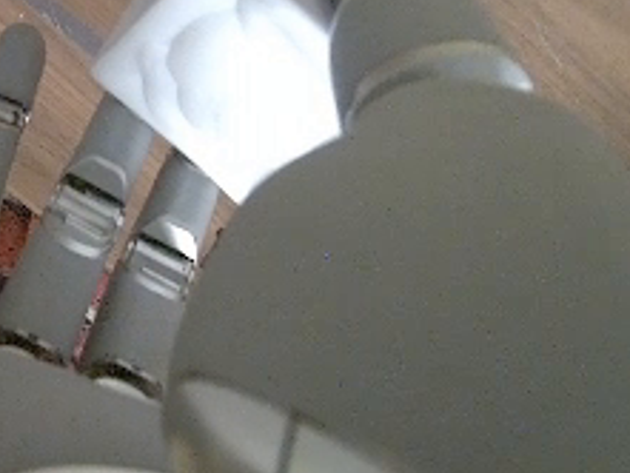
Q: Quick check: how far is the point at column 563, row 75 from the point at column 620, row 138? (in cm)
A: I get 3.3 cm.
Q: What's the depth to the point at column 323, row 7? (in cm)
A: It's about 11.2 cm away.
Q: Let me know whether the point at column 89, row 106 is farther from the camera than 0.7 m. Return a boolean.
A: False
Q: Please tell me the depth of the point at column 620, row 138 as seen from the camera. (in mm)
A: Looks like 281 mm.
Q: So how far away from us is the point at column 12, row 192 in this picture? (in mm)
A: Depth: 512 mm.
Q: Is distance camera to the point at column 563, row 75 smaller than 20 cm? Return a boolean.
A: False
